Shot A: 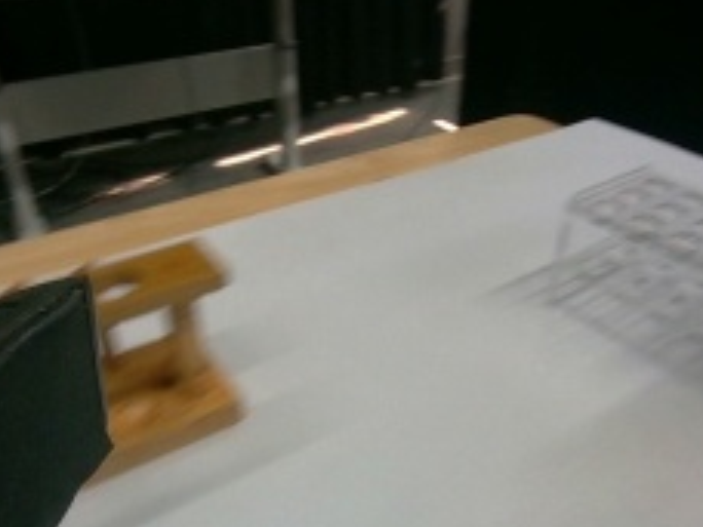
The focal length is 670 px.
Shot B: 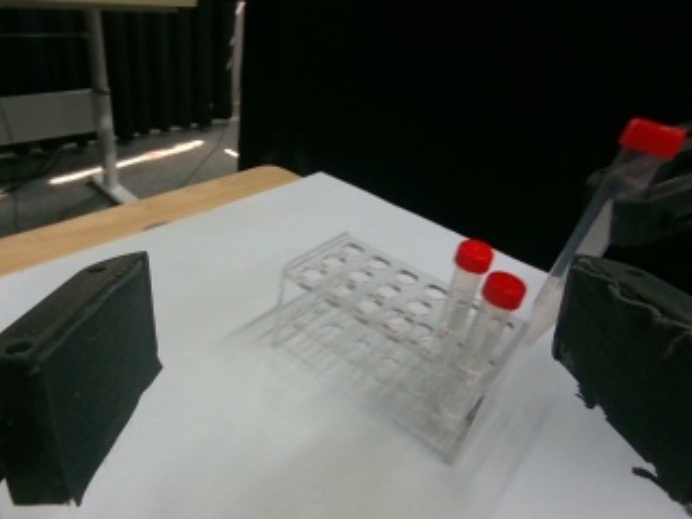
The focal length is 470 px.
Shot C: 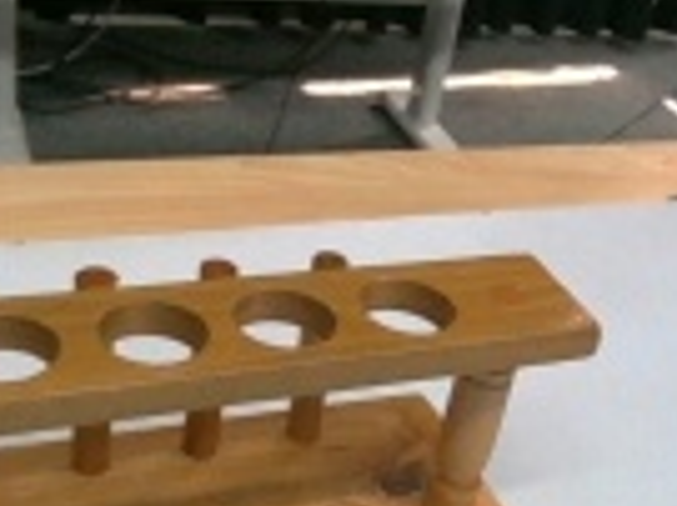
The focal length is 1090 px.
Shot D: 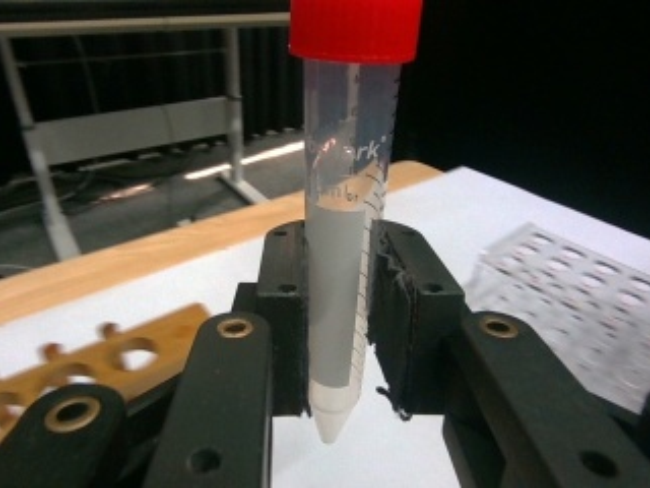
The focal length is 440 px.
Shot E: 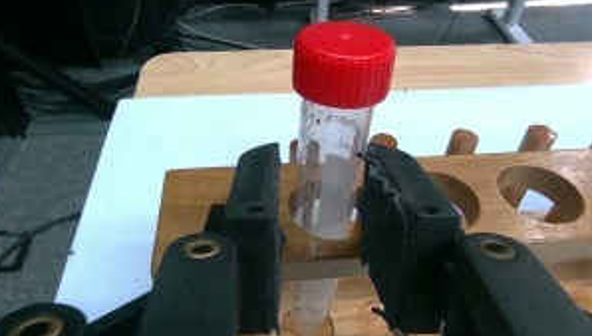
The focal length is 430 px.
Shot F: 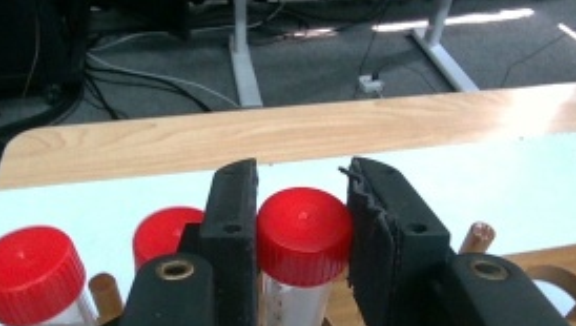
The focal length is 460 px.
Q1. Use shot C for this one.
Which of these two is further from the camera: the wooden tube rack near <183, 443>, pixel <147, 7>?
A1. pixel <147, 7>

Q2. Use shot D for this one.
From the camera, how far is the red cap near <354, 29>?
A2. ~0.07m

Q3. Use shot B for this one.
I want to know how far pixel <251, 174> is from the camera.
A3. ~0.68m

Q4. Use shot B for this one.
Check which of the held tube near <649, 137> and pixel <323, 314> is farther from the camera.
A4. pixel <323, 314>

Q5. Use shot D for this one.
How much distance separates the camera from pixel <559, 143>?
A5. ~1.09m

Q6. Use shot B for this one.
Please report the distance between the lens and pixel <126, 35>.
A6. ~1.98m

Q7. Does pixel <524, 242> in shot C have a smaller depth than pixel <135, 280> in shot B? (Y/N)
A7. N

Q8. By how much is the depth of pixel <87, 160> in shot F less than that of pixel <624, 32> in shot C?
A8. 2.31m

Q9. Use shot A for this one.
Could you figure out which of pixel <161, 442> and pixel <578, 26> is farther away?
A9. pixel <578, 26>

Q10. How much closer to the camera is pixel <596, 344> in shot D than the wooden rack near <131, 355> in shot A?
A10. 0.06m

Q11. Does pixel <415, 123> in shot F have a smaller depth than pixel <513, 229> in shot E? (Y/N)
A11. N

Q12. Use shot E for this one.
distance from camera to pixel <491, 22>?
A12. ~1.74m

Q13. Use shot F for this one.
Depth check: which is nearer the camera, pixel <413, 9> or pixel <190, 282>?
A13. pixel <190, 282>

